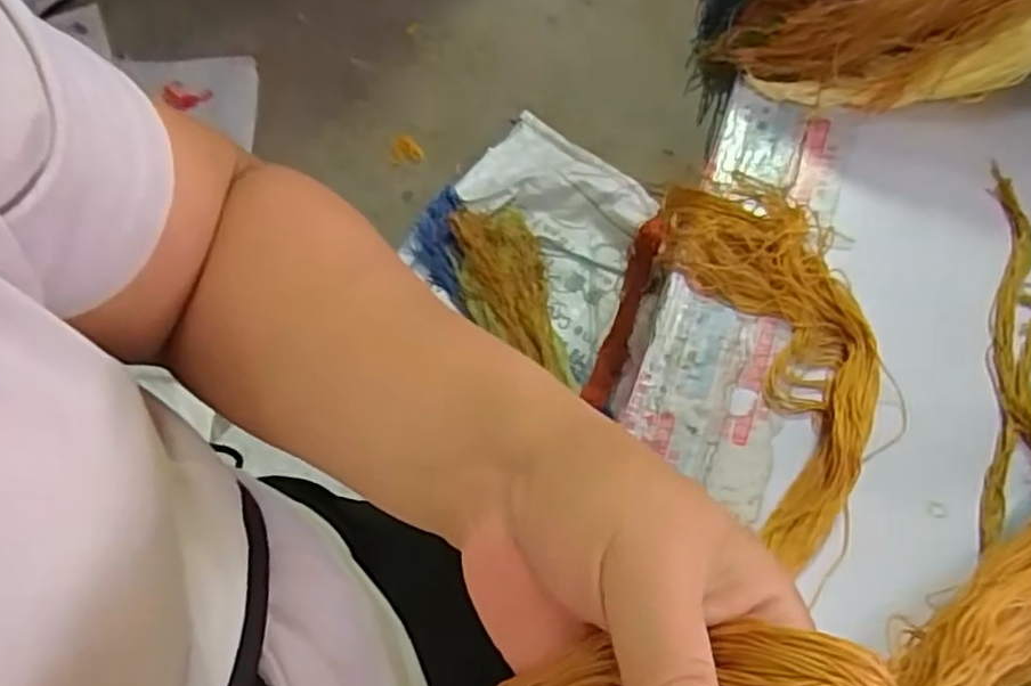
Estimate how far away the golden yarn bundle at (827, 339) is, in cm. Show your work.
Edges: (675, 187), (812, 560)
Real span ≈ 21.9 cm
Span in pixels = sqrt((812 - 675)^2 + (560 - 187)^2) = 397 px
Focal length ≈ 760 px
Distance from the camera = focal length * real span / span in pixels = 760 * 21.9 / 397 = 41.9 cm
